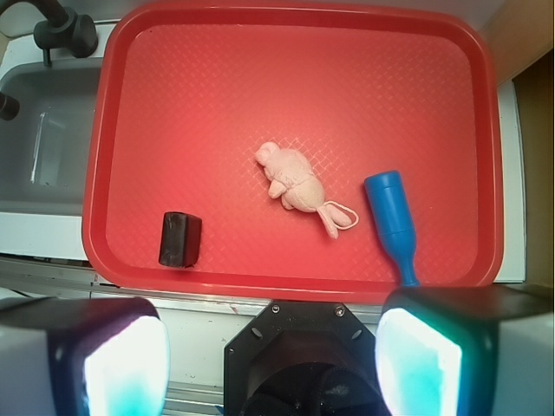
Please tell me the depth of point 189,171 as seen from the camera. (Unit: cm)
30.6 centimeters
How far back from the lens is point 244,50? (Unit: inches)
12.5 inches
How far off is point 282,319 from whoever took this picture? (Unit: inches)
10.7 inches
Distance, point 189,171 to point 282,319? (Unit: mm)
179 millimeters
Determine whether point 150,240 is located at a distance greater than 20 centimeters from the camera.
Yes
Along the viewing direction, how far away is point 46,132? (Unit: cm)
33.5 centimeters
